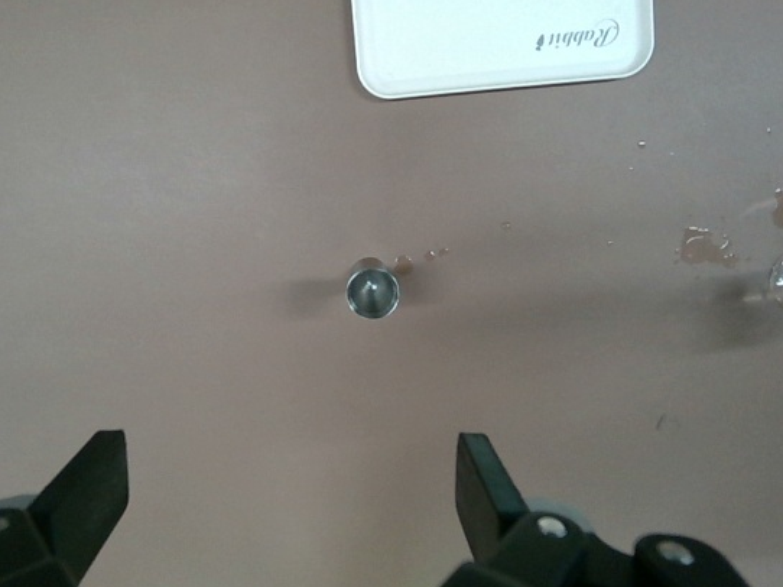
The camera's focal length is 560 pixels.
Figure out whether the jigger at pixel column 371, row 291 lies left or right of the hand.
The jigger at pixel column 371, row 291? right.
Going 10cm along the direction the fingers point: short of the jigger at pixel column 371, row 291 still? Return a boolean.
True
